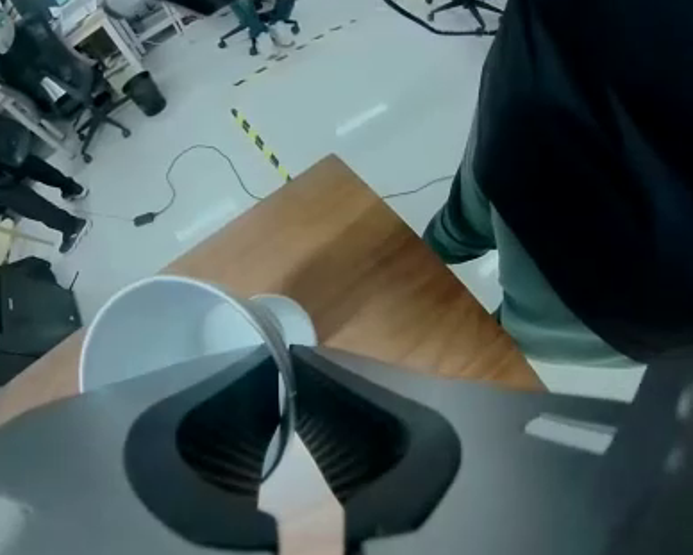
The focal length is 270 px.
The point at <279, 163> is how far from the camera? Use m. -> 1.198 m.
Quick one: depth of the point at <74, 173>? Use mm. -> 1224 mm.
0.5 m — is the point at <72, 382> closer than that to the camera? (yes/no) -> Yes.
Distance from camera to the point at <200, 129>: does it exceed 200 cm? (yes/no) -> No.
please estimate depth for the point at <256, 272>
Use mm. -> 298 mm.
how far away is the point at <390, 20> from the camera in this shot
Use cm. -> 144.6 cm.
